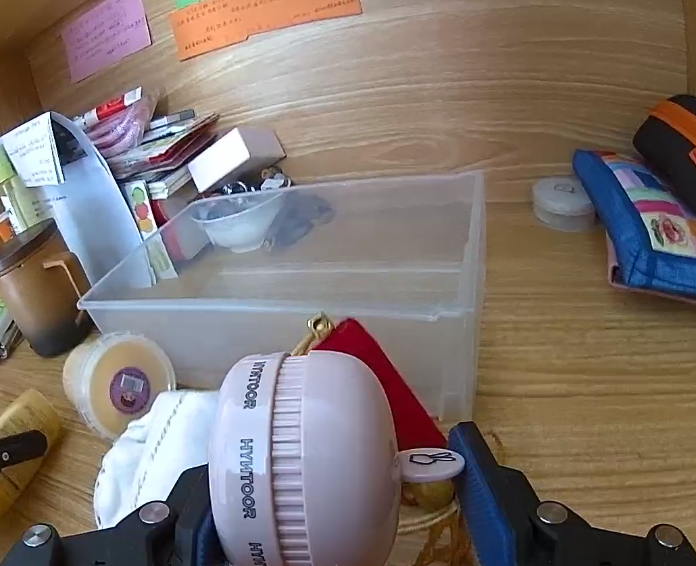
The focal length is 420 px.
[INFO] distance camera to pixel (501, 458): 178 mm
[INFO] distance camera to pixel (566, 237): 333 mm
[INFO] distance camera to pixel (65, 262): 295 mm
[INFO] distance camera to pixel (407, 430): 169 mm
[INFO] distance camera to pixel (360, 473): 75 mm
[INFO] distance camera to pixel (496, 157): 385 mm
